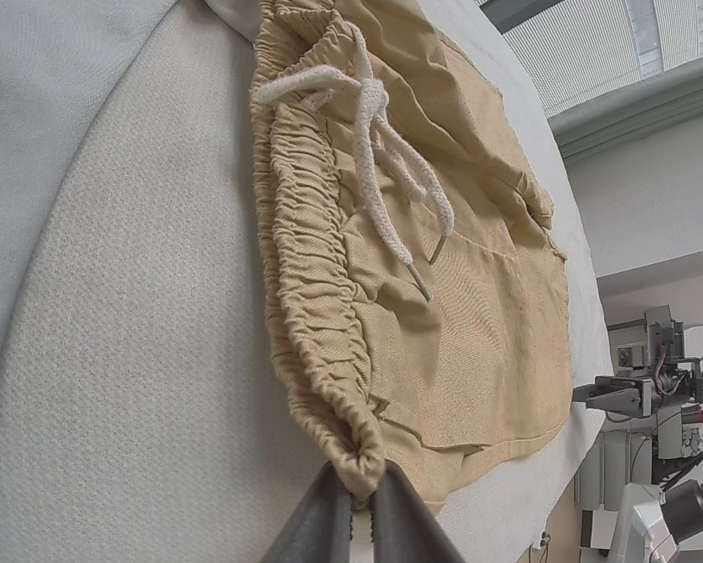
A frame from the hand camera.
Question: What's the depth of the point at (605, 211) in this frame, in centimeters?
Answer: 158.0

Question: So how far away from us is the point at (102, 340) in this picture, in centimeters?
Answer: 7.2

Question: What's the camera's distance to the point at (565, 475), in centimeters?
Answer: 31.4

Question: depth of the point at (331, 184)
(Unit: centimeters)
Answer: 11.5

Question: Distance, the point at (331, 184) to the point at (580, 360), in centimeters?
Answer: 53.4

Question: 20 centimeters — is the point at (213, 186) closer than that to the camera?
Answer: Yes

